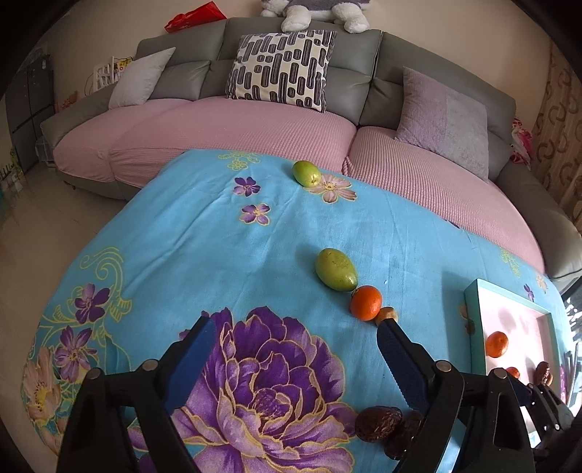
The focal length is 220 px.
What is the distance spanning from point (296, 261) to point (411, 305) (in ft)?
0.48

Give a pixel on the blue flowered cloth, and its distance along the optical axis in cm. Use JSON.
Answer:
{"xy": [204, 255], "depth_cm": 23.3}

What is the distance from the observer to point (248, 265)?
0.24m

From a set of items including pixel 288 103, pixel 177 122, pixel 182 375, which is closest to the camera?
pixel 182 375

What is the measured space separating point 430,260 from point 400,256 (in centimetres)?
5.5

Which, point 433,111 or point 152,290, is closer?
point 152,290

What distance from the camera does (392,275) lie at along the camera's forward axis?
0.26m

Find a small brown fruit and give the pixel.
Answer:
(386, 314)

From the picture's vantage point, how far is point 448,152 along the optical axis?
22.47 inches

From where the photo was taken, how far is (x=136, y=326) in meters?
0.17

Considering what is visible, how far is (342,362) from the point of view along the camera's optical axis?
18.5 cm

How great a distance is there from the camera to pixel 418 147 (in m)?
0.59

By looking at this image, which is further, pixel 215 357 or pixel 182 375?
pixel 215 357

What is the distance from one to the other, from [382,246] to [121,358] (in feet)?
1.08

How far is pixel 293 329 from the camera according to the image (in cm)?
20.0

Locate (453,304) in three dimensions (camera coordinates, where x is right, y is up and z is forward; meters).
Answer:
(0.214, -0.065, 0.241)

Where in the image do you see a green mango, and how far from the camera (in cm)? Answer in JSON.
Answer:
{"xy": [335, 269], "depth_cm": 22.3}

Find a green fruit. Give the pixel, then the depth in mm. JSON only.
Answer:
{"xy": [306, 173], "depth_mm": 330}

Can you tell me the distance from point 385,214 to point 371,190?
0.06m

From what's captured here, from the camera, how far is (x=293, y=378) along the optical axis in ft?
0.56

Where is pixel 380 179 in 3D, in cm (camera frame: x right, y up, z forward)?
(18.6, 16.8, 43.9)
